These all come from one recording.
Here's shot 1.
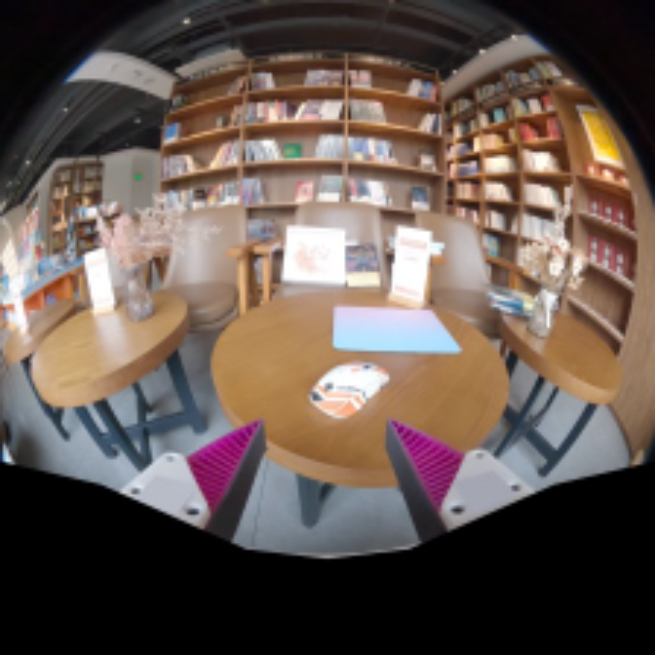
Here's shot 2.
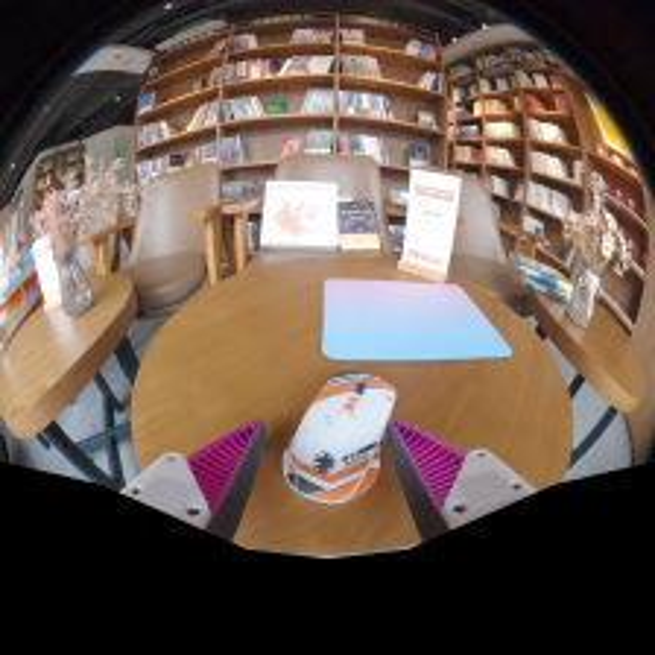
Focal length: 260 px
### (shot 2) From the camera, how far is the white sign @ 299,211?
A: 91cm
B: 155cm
A: 91cm

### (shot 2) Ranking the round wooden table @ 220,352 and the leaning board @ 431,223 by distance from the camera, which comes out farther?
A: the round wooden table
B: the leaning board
B: the leaning board

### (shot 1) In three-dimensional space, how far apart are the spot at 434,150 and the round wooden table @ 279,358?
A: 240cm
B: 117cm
A: 240cm

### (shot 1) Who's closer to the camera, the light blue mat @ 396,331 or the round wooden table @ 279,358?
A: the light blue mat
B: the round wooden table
B: the round wooden table

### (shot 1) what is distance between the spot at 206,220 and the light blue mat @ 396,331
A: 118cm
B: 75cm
A: 118cm

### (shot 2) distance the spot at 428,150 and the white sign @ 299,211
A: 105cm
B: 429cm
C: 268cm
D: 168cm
D: 168cm

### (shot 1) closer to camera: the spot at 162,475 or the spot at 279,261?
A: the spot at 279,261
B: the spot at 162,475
B: the spot at 162,475

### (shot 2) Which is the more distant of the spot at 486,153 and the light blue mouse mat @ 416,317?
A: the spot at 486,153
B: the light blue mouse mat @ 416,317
A: the spot at 486,153

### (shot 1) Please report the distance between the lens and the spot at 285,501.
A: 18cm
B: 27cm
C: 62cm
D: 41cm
C: 62cm

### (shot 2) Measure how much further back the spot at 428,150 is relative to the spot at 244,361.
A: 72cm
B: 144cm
B: 144cm

